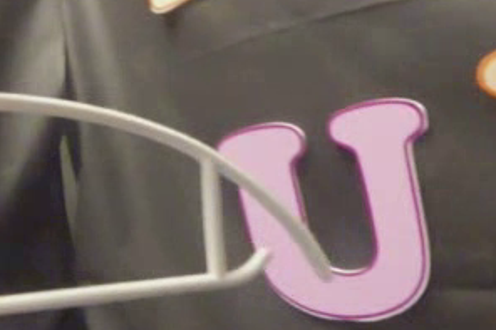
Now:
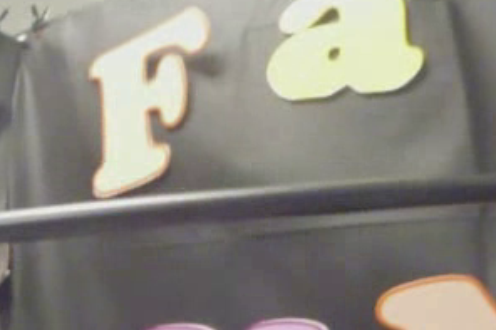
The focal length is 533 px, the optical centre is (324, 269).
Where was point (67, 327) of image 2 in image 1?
[138, 156]
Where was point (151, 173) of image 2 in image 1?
out of view
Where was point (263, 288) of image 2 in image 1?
[346, 72]
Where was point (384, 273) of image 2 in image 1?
[482, 42]
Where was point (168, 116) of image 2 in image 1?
out of view
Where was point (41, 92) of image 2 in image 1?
out of view
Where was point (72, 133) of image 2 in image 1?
out of view
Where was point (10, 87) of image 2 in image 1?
out of view
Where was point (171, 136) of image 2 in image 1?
out of view
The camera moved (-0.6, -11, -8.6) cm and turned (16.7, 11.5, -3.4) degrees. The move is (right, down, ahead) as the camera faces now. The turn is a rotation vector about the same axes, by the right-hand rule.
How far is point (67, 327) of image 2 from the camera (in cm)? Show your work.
Same point in image 1: (138, 156)
Lens distortion: too large to triangulate
Estimated depth ≈ 82.3 cm
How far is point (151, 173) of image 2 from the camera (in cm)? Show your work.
Same point in image 1: out of view, so can't triangulate
Estimated depth ≈ 80.7 cm
